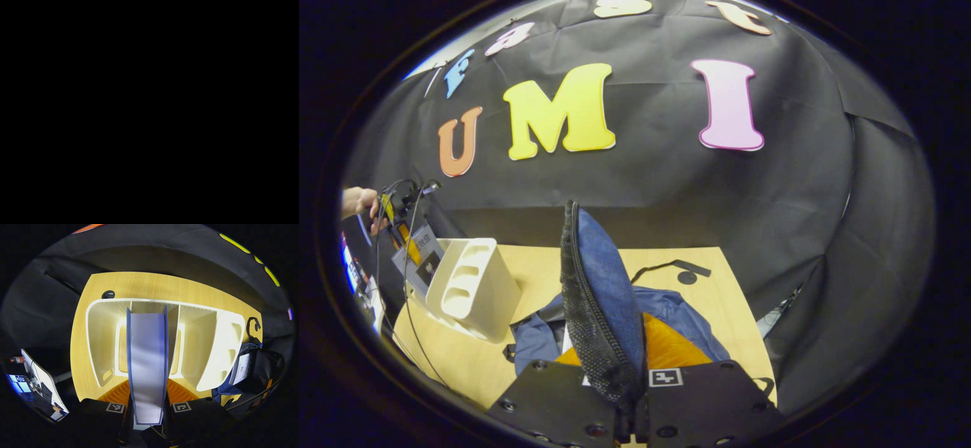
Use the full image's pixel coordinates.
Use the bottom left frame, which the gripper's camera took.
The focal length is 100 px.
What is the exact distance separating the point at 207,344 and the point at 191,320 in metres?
0.093

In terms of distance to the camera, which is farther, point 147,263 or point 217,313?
point 147,263

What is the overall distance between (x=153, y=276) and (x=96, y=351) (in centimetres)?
35.3

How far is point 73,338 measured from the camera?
0.961 feet

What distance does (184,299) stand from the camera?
32.6cm

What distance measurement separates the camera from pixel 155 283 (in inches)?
12.63

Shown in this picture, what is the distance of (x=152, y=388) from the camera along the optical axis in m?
0.092

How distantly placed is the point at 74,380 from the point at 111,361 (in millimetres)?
243

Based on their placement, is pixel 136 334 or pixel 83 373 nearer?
pixel 136 334

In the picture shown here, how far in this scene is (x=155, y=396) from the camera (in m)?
0.092

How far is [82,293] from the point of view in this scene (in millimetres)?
301

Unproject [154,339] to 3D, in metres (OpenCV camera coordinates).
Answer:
(0.005, 0.004, 0.093)

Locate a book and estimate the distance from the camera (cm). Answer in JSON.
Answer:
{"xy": [147, 361], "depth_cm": 9.3}

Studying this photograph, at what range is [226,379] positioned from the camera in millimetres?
298

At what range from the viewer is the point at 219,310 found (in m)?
0.142

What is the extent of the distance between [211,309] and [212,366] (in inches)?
5.34

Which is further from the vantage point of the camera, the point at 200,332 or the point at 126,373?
the point at 126,373

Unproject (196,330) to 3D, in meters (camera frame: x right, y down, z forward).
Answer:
(0.122, -0.018, 0.235)

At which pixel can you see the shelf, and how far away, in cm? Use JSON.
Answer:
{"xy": [100, 348], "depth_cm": 20.1}
